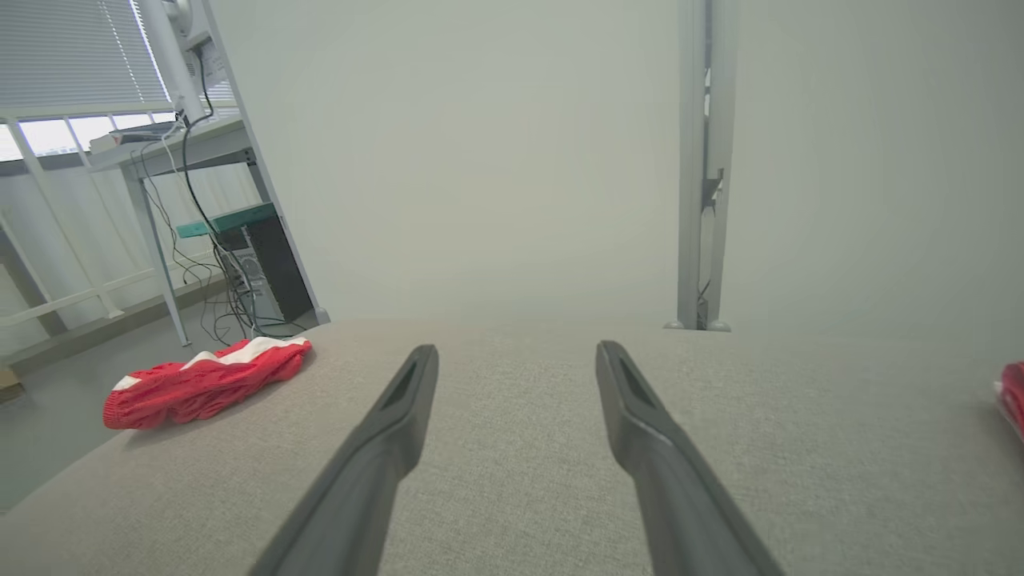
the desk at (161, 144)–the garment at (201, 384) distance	121 centimeters
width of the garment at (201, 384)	7 centimeters
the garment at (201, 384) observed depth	39 centimeters
